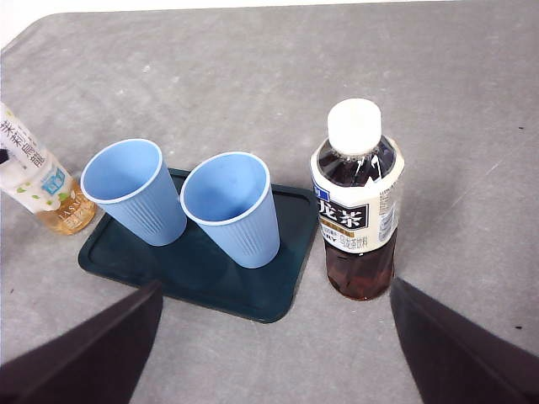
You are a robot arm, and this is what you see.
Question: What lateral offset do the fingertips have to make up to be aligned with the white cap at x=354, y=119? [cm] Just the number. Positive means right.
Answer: +4.5

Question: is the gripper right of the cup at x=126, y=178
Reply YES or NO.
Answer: YES.

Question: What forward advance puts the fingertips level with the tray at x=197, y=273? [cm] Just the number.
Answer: 25.3

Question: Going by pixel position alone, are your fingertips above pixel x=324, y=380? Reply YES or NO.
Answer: YES.

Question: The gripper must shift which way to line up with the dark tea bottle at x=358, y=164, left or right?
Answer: right

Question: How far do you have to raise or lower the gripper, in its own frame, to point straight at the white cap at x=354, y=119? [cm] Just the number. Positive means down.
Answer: -3.6

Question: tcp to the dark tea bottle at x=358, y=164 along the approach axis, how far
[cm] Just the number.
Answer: 11.8

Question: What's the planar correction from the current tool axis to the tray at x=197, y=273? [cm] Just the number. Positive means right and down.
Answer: -8.6, +15.2

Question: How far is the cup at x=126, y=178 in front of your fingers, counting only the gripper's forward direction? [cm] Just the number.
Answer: 30.0

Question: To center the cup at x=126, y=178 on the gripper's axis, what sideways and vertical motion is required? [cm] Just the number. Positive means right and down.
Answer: -16.7, +5.8

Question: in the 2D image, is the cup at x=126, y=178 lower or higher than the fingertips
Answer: Higher.

